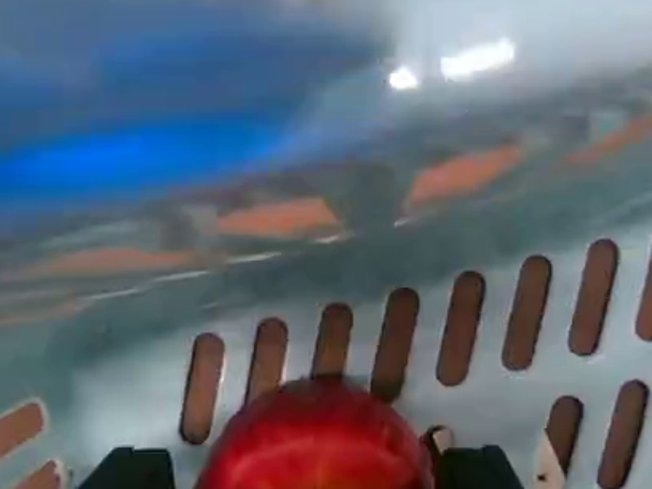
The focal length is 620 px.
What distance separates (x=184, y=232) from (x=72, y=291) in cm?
4.2

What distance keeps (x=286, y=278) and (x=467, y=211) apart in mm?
61

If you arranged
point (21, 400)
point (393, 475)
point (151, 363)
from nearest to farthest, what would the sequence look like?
point (393, 475)
point (21, 400)
point (151, 363)

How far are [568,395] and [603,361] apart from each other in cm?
1.6

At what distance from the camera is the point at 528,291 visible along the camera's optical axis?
0.20 meters

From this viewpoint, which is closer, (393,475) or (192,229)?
(393,475)

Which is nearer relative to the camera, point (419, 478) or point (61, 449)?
point (419, 478)

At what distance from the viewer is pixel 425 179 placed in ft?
0.64

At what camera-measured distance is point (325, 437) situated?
0.485 feet

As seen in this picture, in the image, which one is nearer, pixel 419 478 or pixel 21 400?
pixel 419 478

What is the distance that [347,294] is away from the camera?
199 mm

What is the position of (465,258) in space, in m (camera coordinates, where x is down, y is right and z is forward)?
(0.004, 0.045, 0.196)

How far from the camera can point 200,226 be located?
7.85 inches

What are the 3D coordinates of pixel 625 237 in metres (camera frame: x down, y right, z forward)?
(-0.002, 0.095, 0.192)

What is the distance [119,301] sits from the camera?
20.4 centimetres

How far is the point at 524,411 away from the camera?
19.7cm

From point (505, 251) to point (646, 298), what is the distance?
48 millimetres

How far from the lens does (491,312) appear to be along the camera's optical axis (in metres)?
0.20

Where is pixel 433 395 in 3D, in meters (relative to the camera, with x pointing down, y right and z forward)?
(0.049, 0.035, 0.199)

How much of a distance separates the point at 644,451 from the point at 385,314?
97 millimetres

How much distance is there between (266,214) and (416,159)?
5.1 centimetres

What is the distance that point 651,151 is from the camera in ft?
0.62

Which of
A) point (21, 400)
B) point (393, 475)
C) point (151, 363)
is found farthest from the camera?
point (151, 363)
